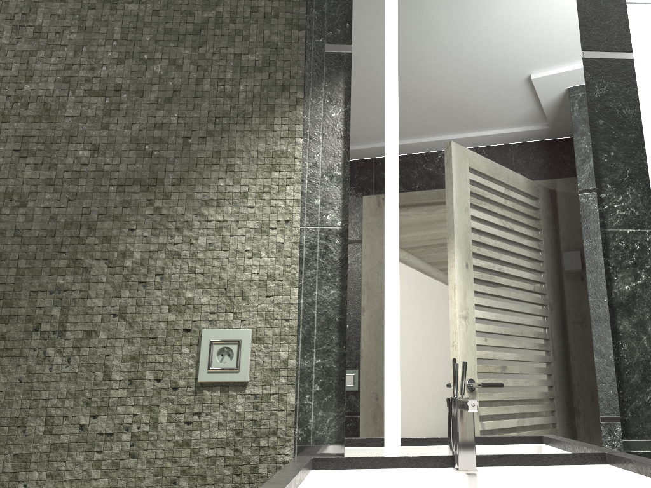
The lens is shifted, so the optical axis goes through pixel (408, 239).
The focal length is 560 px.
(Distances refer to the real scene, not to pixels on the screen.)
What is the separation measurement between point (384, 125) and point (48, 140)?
92cm

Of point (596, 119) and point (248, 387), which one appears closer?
point (248, 387)

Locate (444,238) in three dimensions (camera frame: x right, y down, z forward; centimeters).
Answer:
(9, 0, 147)

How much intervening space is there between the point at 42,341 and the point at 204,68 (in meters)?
0.84

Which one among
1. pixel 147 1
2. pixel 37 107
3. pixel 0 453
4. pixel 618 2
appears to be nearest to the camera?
pixel 0 453

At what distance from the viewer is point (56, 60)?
1582 mm

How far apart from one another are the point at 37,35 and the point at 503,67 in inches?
53.1

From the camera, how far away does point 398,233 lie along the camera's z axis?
4.80 ft

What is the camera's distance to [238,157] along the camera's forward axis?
1.54m

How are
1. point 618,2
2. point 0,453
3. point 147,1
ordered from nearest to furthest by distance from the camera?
point 0,453 < point 147,1 < point 618,2

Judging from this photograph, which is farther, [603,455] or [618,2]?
[618,2]

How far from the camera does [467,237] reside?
4.83 ft

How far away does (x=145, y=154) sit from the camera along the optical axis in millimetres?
1524

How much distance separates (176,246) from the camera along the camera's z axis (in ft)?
4.80

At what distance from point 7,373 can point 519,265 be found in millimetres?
1300

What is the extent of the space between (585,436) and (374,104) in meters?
1.03

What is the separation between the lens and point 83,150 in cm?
152

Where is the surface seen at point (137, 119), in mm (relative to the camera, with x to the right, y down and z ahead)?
(-758, -337, 1549)

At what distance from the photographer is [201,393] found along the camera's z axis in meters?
1.37

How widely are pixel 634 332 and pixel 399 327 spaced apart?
2.06 ft

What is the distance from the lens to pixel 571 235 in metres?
1.49

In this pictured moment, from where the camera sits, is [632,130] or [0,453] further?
[632,130]

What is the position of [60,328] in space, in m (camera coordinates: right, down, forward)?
(-0.87, 0.22, 1.39)
